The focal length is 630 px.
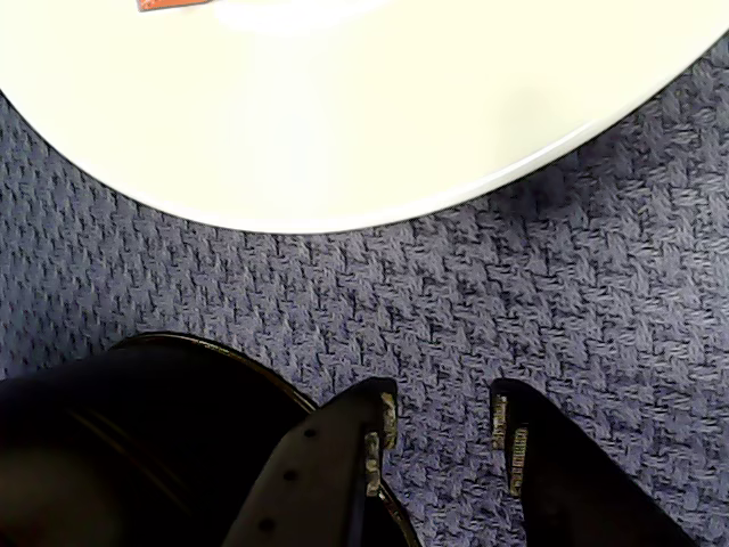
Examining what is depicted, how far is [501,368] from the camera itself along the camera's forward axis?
13.7 cm
